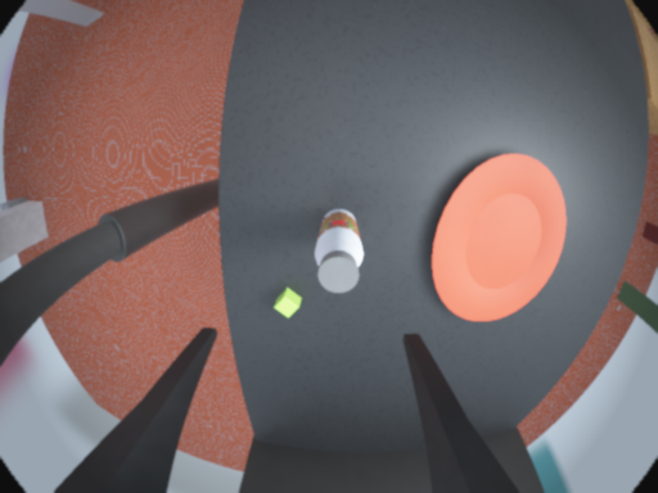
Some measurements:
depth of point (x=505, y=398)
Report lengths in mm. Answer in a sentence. Along the camera's viewing axis, point (x=505, y=398) is 449 mm out.
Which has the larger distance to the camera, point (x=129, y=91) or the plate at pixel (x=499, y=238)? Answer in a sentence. Of point (x=129, y=91) and the plate at pixel (x=499, y=238), the one sitting further away is point (x=129, y=91).
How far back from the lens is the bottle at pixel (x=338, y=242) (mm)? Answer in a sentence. The bottle at pixel (x=338, y=242) sits 195 mm from the camera.
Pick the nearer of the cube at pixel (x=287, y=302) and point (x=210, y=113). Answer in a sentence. Of the cube at pixel (x=287, y=302) and point (x=210, y=113), the shallower in depth is the cube at pixel (x=287, y=302).
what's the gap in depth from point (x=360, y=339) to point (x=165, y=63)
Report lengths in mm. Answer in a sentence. The extra depth of point (x=165, y=63) over point (x=360, y=339) is 401 mm.
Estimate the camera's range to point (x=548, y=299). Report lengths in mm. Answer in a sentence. The distance between the lens and point (x=548, y=299) is 329 mm.
